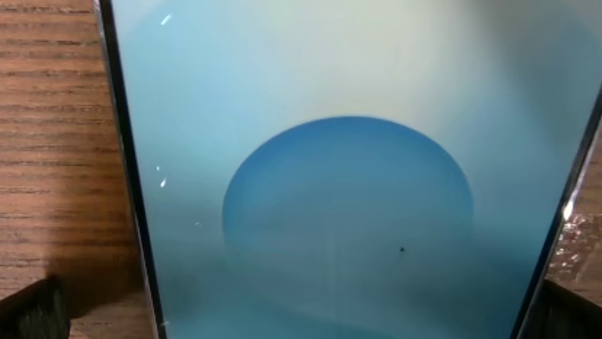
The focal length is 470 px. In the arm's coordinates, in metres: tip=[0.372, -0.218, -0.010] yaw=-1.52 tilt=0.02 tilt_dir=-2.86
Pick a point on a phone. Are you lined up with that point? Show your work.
Phone: pixel (367, 61)
Where the gripper would land: (294, 303)
Error right in the image: about 0.010 m
Error up in the image: about 0.054 m
Image right, in the arm's axes = (cos(yaw), sin(yaw)) = (cos(-1.52), sin(-1.52)) = (0.051, -0.999)
Image up, in the arm's axes = (-sin(yaw), cos(yaw)) = (0.999, 0.051)
Move = error right * image right + error up * image up = 0.010 * (0.051, -0.999) + 0.054 * (0.999, 0.051) = (0.054, -0.007) m
Target = tip + move = (0.372, -0.218) + (0.054, -0.007) = (0.426, -0.225) m
Length of the move = sqrt(0.054^2 + (-0.007)^2) = 0.054 m
Lined up (within 0.02 m)? 0.054 >= 0.02, so no
